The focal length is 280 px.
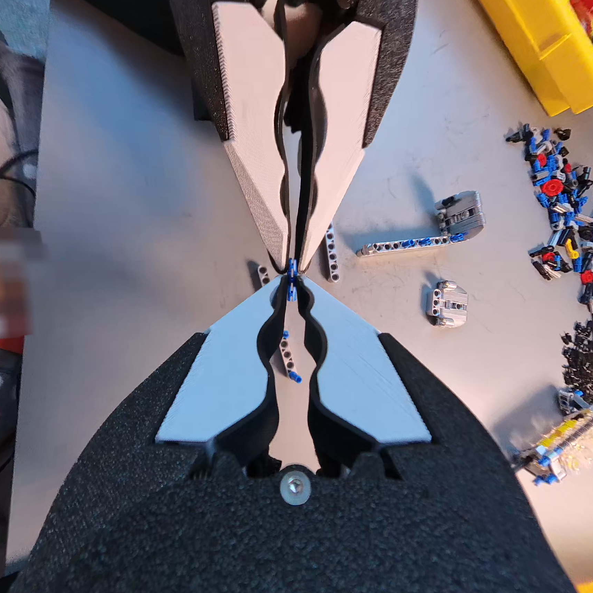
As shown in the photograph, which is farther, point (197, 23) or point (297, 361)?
point (297, 361)

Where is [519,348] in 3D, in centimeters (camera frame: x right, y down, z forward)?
(21.6, 5.1, 26.9)

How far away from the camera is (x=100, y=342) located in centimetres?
17.9

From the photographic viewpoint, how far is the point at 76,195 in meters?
0.184

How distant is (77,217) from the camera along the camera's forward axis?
0.601 feet

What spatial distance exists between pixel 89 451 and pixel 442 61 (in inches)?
15.01

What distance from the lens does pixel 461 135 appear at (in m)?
0.274

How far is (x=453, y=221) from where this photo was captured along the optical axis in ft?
0.803

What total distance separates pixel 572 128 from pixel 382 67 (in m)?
0.342

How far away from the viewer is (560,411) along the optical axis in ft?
0.903

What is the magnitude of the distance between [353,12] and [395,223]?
0.155m

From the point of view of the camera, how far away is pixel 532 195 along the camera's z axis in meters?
0.291

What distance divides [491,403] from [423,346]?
0.089 metres

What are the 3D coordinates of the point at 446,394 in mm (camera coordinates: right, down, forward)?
(40, 27, 74)

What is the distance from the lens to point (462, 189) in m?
0.269

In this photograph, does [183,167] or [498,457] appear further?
[183,167]

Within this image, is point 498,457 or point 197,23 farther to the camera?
point 197,23
